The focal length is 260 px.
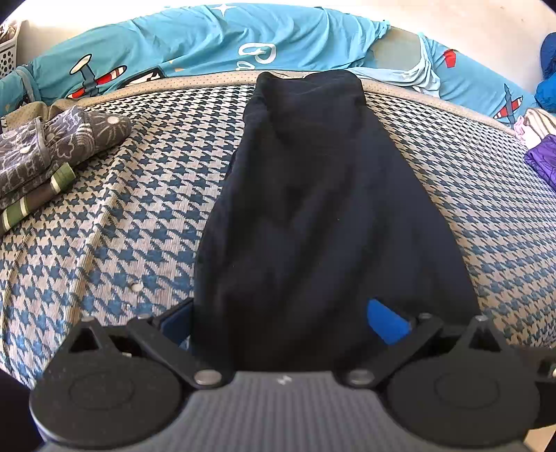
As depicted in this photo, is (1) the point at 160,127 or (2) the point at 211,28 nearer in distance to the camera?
(1) the point at 160,127

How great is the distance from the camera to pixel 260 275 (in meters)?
0.161

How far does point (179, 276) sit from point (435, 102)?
2.058 ft

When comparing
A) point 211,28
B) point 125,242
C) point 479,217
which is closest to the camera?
point 125,242

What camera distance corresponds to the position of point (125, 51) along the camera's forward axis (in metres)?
0.354

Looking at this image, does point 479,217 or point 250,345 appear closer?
point 250,345

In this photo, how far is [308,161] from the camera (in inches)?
9.76

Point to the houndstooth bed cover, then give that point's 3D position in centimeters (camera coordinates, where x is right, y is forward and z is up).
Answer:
(122, 226), at (-13.8, 19.0, 1.1)

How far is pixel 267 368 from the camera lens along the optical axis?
0.129 m

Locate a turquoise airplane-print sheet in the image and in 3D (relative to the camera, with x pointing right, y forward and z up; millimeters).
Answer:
[226, 42], at (-112, 387, 382)

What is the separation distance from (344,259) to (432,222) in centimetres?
10.1

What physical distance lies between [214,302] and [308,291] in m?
0.058

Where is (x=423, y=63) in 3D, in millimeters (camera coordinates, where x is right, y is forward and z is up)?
(322, 432, 407)

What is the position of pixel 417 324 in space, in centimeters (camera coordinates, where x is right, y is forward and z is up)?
(5.2, 8.8, -3.3)

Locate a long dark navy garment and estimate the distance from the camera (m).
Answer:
[313, 209], 0.207 m

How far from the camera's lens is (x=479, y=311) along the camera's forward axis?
15.4 centimetres

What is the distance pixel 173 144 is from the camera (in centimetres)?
28.0

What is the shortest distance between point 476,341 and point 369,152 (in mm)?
248

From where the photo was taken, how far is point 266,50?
410mm

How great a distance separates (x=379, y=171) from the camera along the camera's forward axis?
256mm
